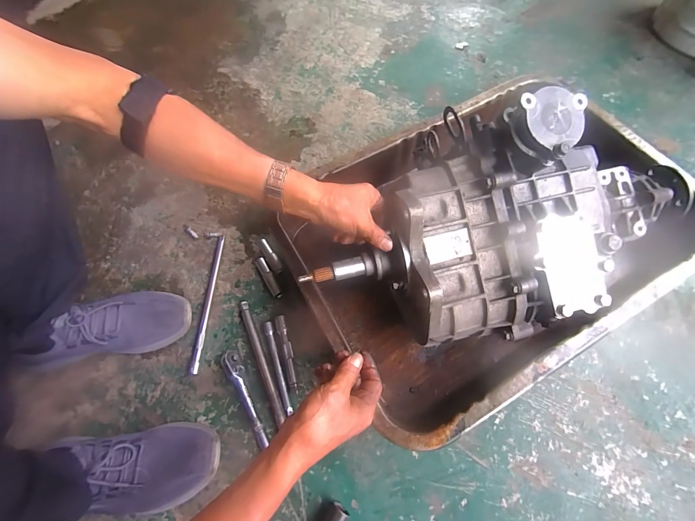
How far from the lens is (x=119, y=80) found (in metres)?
0.274

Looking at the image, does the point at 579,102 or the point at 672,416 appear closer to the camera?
the point at 579,102

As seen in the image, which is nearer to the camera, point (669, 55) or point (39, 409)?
point (39, 409)

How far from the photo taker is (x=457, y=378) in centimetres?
47.2

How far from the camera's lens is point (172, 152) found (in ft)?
1.003

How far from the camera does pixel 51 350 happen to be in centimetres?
44.2

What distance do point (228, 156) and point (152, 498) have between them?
0.447 meters

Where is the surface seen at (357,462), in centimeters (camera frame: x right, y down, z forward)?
(1.5, 29.2, 44.3)

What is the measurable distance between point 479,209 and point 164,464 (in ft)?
1.744

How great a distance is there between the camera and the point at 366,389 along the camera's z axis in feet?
1.104

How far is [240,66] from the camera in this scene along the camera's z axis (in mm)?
802

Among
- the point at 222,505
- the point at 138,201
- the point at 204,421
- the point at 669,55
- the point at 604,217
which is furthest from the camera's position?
the point at 669,55

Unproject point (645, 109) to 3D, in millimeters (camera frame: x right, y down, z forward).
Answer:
(671, -339, 692)

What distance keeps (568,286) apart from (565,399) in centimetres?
20.2

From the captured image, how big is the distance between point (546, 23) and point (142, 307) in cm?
117.1

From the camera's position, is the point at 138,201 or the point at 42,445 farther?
the point at 138,201

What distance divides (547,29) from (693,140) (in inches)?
17.48

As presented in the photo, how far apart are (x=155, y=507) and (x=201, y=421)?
10.6 centimetres

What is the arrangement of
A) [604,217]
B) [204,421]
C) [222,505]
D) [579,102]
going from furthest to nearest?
[204,421] > [604,217] > [579,102] > [222,505]

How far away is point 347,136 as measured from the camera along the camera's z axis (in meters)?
0.695

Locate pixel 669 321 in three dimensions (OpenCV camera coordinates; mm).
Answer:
(535, 101, 511)

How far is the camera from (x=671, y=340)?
19.52 inches

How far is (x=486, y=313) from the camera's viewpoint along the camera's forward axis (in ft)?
1.292
